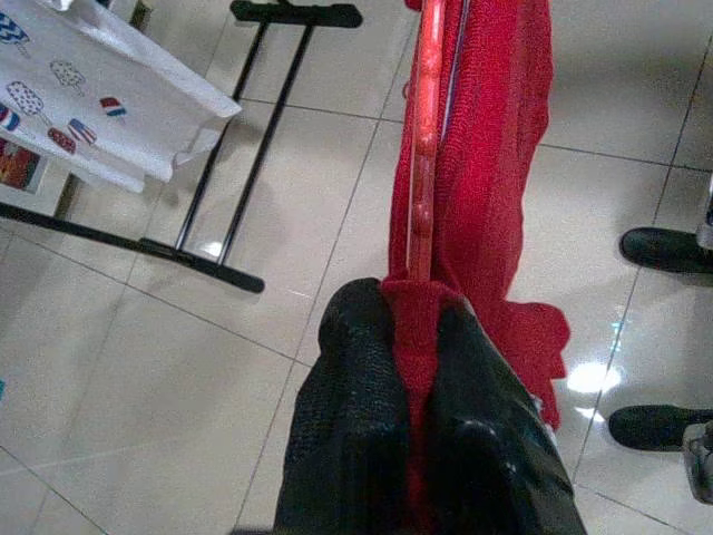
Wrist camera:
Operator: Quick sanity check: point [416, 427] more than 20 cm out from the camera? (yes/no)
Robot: no
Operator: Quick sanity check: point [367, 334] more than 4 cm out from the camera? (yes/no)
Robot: yes
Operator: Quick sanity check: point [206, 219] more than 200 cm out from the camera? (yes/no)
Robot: no
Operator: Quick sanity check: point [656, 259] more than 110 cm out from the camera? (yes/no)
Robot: no
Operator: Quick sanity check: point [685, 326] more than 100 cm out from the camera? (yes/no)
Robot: no
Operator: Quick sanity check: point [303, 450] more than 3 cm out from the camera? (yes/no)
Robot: yes
